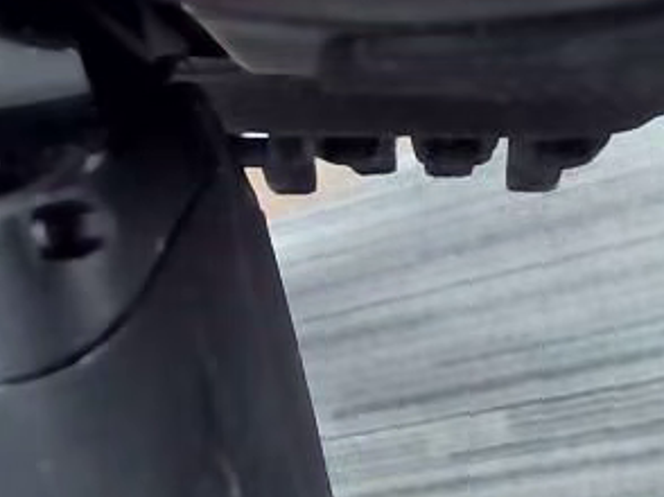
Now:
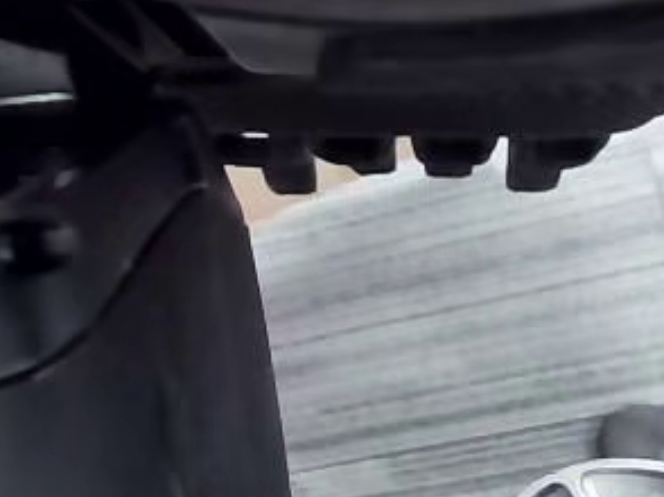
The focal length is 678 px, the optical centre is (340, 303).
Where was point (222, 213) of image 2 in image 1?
on the gripper
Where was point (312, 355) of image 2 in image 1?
[427, 308]
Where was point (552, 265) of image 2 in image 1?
out of view
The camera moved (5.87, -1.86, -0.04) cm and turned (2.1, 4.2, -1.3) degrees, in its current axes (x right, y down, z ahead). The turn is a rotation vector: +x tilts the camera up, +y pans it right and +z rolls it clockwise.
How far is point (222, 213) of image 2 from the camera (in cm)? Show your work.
Same point in image 1: it moves with the camera, so can't triangulate
Estimated depth: about 7.0 cm
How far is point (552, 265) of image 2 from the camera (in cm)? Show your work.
Same point in image 1: out of view, so can't triangulate
Estimated depth: about 59.0 cm
